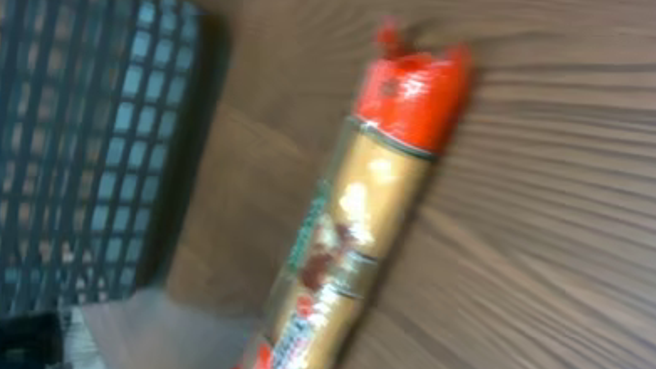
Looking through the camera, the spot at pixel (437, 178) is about 347 mm away.
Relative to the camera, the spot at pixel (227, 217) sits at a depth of 552 mm.
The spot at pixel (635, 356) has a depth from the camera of 241 mm.
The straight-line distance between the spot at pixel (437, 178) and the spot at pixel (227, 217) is 269 mm.
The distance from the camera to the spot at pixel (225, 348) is 523 mm.
